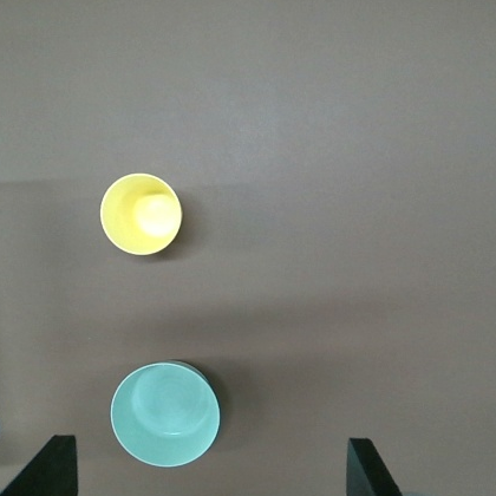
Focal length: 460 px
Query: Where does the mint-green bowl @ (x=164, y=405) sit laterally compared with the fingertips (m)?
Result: 0.085 m to the left, approximately.
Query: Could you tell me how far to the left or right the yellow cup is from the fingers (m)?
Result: About 0.104 m to the left.
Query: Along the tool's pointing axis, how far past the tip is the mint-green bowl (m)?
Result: I'd say 0.378 m.
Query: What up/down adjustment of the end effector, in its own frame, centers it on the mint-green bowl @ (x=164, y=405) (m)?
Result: It's 0.133 m down in the gripper's frame.
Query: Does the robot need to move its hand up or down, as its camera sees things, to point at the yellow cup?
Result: Go up to aim at the yellow cup.
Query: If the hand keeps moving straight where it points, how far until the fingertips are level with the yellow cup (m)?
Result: About 0.355 m, forward only.
